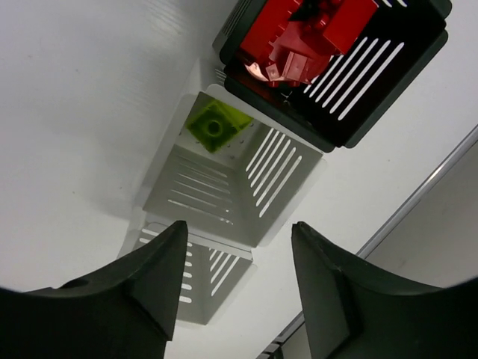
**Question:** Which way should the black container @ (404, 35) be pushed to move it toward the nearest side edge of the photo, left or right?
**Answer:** right

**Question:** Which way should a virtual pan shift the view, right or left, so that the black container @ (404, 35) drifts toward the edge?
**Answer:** left

